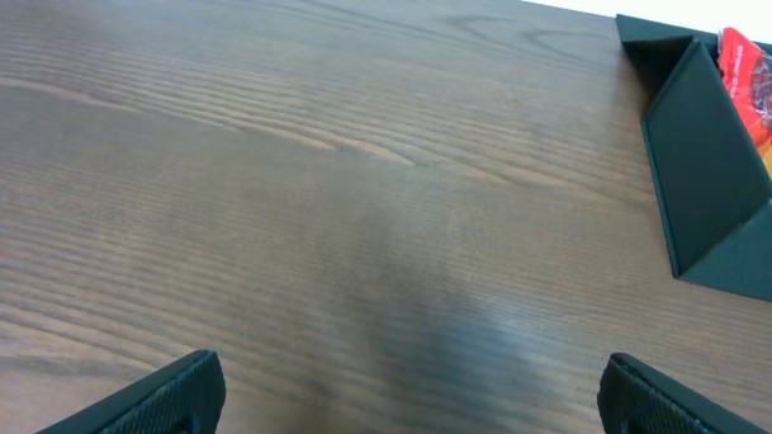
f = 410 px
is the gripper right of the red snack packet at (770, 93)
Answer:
No
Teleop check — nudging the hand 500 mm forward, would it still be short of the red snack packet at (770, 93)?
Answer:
No
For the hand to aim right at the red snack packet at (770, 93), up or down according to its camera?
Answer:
Up.
